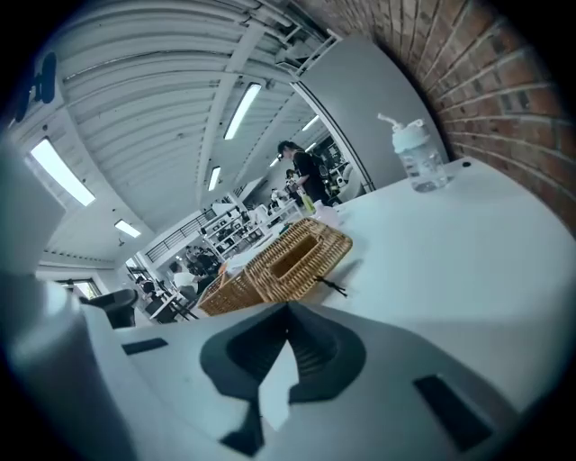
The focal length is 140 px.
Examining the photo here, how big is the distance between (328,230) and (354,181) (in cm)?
101.4

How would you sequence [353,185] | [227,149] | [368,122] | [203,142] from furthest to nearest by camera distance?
[227,149] → [203,142] → [353,185] → [368,122]

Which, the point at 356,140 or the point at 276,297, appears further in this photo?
the point at 356,140

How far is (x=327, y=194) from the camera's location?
168.1 cm

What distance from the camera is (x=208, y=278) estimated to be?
2.61 m

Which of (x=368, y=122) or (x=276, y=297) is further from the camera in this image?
(x=368, y=122)

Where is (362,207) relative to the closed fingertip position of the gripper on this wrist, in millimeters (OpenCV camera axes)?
(236, -126, 281)

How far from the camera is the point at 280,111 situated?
9.531ft

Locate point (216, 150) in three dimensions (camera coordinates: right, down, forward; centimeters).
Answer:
(-180.4, -201.3, 287.4)

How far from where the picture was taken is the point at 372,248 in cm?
22.0

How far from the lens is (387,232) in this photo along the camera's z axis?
8.75 inches

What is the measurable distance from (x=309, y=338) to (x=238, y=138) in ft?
13.46

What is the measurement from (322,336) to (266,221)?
223.6cm

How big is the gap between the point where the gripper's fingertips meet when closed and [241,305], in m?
0.20

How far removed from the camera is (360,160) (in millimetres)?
722

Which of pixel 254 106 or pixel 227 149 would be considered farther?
pixel 227 149

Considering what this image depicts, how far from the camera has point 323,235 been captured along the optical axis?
0.824ft

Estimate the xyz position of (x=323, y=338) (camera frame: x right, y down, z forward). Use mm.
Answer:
(24, 73, 76)

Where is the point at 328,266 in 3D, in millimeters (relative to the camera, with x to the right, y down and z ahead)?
(65, 56, 210)

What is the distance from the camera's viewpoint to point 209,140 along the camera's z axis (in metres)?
2.15

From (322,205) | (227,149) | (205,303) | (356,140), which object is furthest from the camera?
(227,149)

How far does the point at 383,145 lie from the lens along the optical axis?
59.2 centimetres

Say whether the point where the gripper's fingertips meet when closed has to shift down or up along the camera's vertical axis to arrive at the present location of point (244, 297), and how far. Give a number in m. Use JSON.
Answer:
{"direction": "down", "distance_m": 0.085}

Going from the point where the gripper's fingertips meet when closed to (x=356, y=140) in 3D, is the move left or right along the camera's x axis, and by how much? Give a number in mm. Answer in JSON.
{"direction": "right", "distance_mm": 409}

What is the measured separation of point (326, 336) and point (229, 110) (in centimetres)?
320.7

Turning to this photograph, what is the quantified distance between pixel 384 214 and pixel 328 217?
151 mm

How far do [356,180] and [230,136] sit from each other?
8.203 feet
